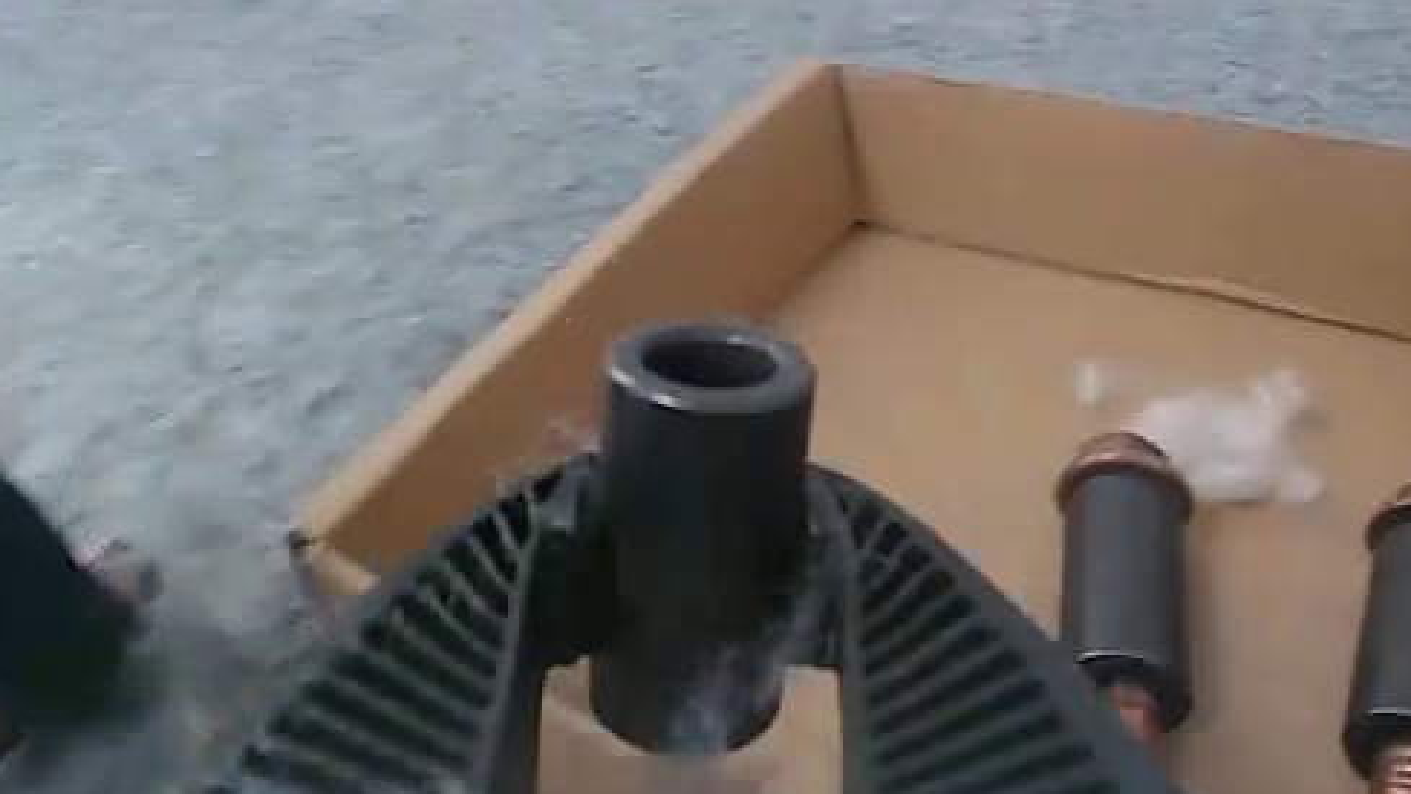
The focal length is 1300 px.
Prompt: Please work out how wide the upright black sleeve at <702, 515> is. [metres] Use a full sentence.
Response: For the upright black sleeve at <702, 515>, the width is 0.017 meters.

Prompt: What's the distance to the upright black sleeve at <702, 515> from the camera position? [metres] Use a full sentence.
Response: From where the picture was taken, the upright black sleeve at <702, 515> is about 0.108 meters away.

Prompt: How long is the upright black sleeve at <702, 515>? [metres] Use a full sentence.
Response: Based on the photo, the length of the upright black sleeve at <702, 515> is estimated at 0.037 meters.

